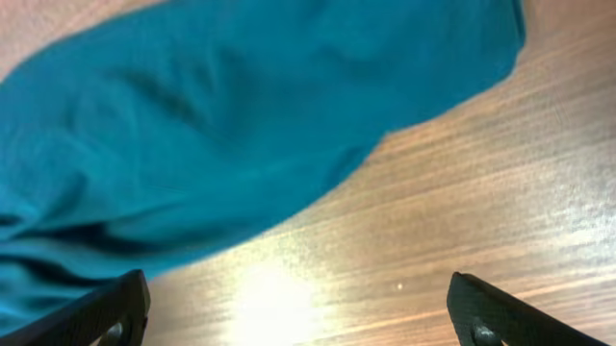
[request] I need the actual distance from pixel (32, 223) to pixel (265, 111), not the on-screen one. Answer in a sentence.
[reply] Taking depth into account, pixel (32, 223) and pixel (265, 111) are 23.2 cm apart.
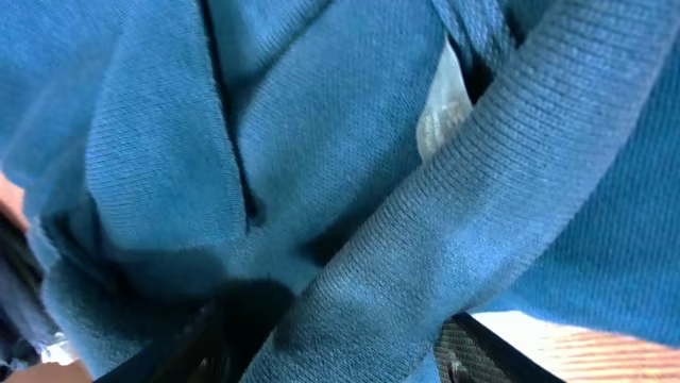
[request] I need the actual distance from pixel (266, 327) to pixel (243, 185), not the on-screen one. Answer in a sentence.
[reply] Taking depth into account, pixel (266, 327) and pixel (243, 185) are 4.7 cm apart.
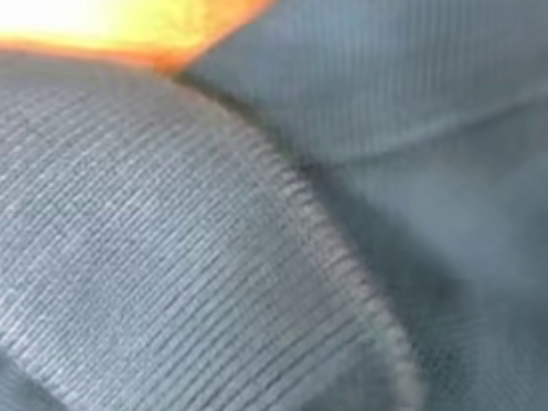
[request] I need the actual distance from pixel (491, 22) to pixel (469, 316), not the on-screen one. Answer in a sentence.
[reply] Taking depth into account, pixel (491, 22) and pixel (469, 316) are 4.8 cm apart.
